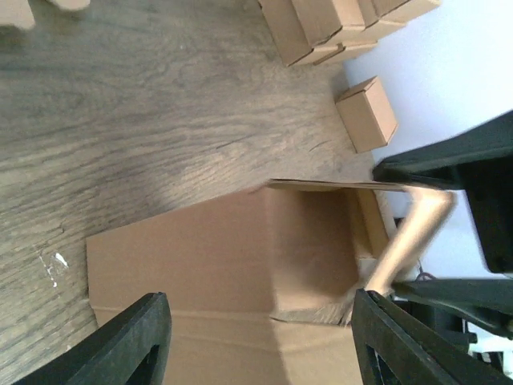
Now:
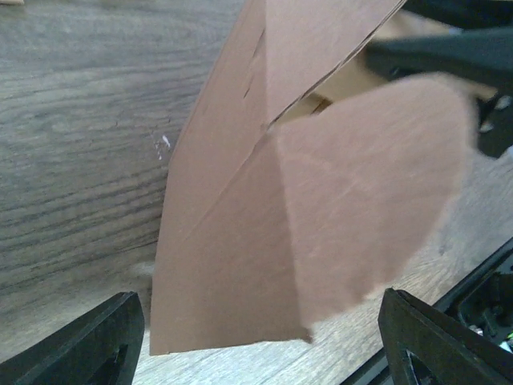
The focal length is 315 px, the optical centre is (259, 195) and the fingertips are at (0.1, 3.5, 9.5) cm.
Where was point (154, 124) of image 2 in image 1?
[42, 241]
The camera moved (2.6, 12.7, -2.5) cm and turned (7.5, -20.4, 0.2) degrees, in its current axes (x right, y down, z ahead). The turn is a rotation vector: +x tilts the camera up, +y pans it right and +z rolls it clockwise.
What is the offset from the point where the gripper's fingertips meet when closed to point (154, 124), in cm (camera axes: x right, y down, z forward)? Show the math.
Same point in image 1: (42, 241)
Lens distortion: small
With the camera's turn undone = (42, 241) rotated by (-7.5, 20.4, -0.2) degrees = (177, 275)
Shift in y = 275 − 124 = 151 px
Pixels from centre = 275 − 195 = 80 px
Depth = (focal length × move down − pixels from centre × move ahead) ÷ shift = (315 × 12.7 − 80 × (-2.5)) ÷ 151 = (4000.5 − (-200)) ÷ 151 = 4200.5 ÷ 151 = 27.8 cm
Right of the camera = (x − centre x) × depth ÷ focal length = (154 − 259) × 27.8 ÷ 315 = -9.3 cm
Down from the camera = (y − centre y) × depth ÷ focal length = (124 − 195) × 27.8 ÷ 315 = -6.3 cm
From the fingertips = (right, down, depth) − fingertips = (-9.3, -6.3, 27.8) − (0.1, 3.5, 9.5) = (-9.4, -9.8, 18.3) cm
Between the fingers? no
